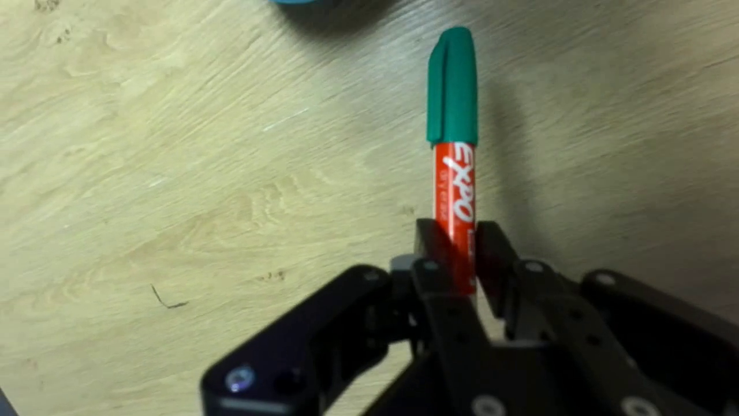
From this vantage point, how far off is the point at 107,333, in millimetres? Approximately 433 mm.
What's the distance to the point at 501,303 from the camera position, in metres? Close to 0.137 m.
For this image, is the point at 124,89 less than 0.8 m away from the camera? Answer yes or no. Yes
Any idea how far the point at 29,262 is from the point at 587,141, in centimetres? Looks like 51.8 cm.
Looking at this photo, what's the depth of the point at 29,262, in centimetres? Close to 43.0 cm.
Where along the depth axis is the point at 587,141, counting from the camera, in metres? It's 0.263 m away.
